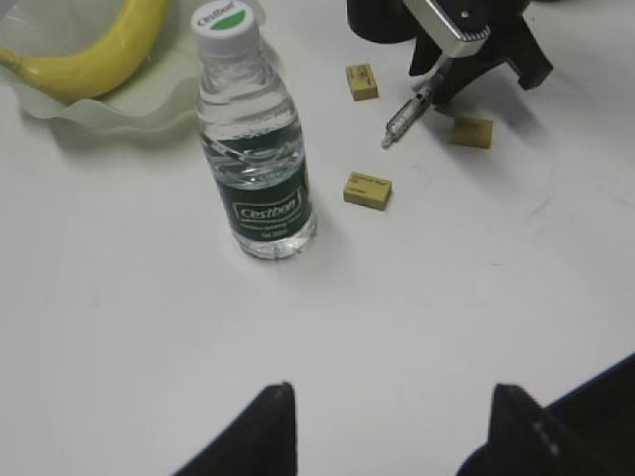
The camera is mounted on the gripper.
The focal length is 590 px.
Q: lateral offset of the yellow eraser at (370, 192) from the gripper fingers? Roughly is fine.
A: 10 mm to the left
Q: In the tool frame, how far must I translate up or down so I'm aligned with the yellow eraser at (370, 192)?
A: 29 mm down
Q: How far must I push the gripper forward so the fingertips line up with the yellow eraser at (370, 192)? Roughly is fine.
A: 327 mm
